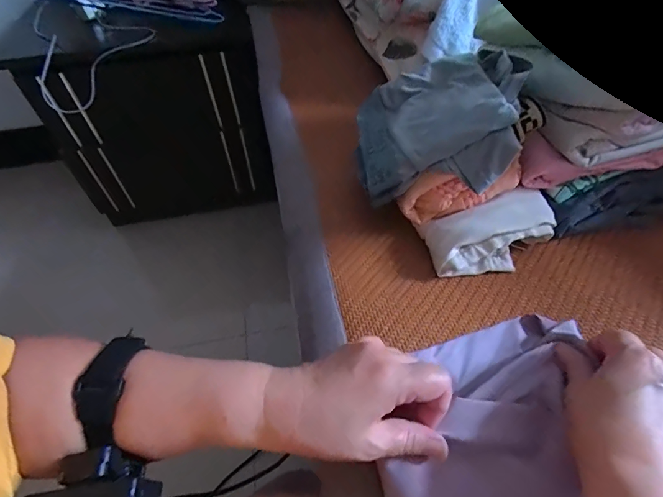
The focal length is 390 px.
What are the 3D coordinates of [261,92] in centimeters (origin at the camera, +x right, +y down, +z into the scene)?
(-12.0, -27.0, 67.1)

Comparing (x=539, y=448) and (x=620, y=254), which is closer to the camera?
(x=539, y=448)

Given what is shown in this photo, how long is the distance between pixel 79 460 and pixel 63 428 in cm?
2.1

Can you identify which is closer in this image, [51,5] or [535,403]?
[535,403]

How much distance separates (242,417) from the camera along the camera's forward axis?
0.235 metres

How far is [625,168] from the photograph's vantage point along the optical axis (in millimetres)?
389

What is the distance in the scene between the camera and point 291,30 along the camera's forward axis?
0.774 metres

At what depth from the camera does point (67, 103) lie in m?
0.789

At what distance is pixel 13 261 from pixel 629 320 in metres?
1.623

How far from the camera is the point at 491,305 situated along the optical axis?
0.362m

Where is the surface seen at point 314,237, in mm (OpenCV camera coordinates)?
(-18, -13, 426)

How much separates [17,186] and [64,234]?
0.211 meters

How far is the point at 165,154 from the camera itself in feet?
3.322

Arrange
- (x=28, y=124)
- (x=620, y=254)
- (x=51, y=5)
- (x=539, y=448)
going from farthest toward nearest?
(x=28, y=124), (x=51, y=5), (x=620, y=254), (x=539, y=448)

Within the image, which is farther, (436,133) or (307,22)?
(307,22)

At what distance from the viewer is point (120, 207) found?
1040mm

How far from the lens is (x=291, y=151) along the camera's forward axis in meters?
0.548

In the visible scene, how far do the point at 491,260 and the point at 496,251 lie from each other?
1.1 cm

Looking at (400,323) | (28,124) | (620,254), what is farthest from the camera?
(28,124)

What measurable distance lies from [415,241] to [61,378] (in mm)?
323

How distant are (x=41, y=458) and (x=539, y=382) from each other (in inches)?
13.21

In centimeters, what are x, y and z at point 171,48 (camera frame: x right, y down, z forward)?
(-33.1, -41.4, 80.6)

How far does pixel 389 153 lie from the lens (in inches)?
15.20
